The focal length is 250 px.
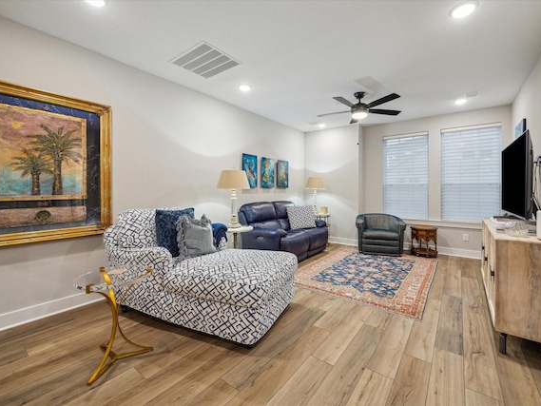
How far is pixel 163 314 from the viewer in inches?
88.9

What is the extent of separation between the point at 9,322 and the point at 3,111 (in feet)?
5.97

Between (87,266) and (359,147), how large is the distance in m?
5.16

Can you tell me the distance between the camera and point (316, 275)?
3.59 meters

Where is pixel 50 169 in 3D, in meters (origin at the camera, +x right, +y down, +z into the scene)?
(-2.08, -0.31, 2.41)

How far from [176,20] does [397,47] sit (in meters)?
2.12

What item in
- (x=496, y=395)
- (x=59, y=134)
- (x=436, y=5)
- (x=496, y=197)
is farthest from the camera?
(x=496, y=197)

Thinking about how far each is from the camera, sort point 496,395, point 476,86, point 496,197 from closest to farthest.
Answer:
point 496,395 → point 476,86 → point 496,197

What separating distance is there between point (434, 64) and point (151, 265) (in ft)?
11.9

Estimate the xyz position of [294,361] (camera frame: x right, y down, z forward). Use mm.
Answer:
(167, 1118, 1785)

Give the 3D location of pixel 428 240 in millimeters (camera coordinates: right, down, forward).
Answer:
(2792, 657, 4483)

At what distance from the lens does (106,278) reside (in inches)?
65.4

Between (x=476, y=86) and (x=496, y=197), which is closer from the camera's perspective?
(x=476, y=86)

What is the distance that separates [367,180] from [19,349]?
19.0ft

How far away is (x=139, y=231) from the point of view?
2495 millimetres

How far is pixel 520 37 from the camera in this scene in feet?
7.74

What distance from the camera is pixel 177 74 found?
3.18 meters

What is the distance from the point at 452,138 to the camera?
475 cm

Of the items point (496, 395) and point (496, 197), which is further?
point (496, 197)

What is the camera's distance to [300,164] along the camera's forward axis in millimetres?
6175

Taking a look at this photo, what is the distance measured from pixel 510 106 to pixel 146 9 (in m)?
5.46

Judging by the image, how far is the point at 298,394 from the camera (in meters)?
1.50

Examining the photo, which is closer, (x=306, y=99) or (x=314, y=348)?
(x=314, y=348)
